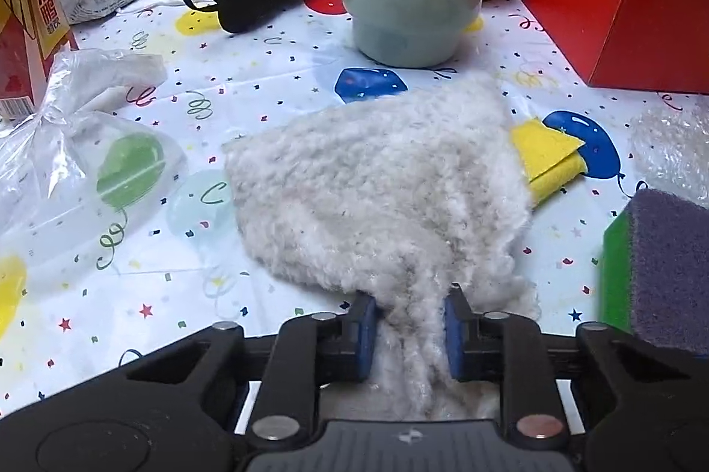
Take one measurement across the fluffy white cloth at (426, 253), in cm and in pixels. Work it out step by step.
True size ≈ 9.1 cm
Edges: (300, 285), (527, 229)
Apparent size = √((527 − 300)² + (285 − 229)²) = 234 px
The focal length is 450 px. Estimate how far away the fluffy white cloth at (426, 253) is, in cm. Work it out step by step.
Depth = focal length × true size ÷ apparent size = 450 × 9.1 ÷ 234 = 17.5 cm
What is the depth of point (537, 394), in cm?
6.9
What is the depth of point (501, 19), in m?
0.34
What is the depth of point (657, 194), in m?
0.17
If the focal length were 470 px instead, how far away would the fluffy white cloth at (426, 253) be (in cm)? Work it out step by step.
Depth = focal length × true size ÷ apparent size = 470 × 9.1 ÷ 234 = 18.3 cm
